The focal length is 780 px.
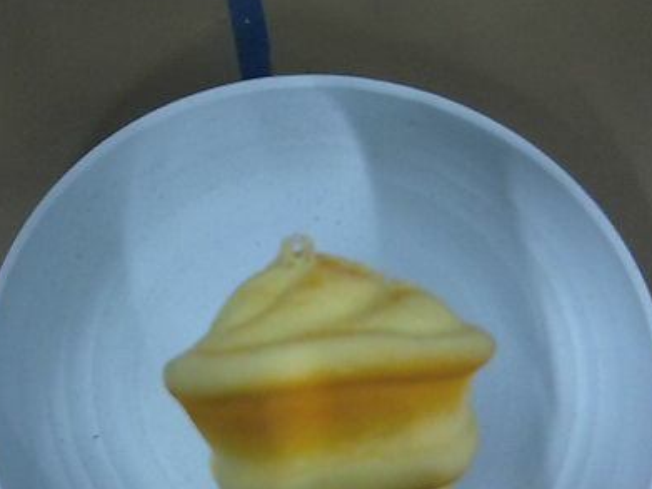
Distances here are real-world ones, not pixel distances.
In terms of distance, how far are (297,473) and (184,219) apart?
120 millimetres

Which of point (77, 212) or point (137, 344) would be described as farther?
point (137, 344)

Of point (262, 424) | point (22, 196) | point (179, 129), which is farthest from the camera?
point (22, 196)

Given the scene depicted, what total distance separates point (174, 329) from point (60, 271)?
40 mm

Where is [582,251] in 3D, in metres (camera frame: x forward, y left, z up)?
(0.217, -0.070, -0.002)

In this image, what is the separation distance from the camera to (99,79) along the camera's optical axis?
0.754ft

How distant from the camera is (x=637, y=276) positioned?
21.0 centimetres

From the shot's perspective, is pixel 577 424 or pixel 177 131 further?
pixel 577 424

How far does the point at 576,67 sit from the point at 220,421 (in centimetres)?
15.3

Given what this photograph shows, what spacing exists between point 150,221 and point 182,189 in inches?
0.56

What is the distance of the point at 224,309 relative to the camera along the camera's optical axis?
0.494ft

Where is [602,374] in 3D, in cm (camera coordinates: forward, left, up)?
(22.9, -8.0, -3.8)

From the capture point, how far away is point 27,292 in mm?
222

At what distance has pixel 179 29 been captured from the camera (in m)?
0.226

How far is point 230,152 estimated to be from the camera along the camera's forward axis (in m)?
0.223

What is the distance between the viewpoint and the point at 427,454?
135 mm

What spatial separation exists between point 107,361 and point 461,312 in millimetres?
113

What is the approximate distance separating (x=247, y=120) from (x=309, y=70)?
0.028m

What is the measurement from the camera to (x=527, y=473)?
0.812 ft

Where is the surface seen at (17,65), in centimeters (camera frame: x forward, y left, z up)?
(22.9, 9.3, 5.4)

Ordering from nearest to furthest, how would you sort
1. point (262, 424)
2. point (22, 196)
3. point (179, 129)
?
point (262, 424) → point (179, 129) → point (22, 196)

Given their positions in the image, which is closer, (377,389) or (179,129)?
(377,389)

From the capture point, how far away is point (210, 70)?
22.9 centimetres
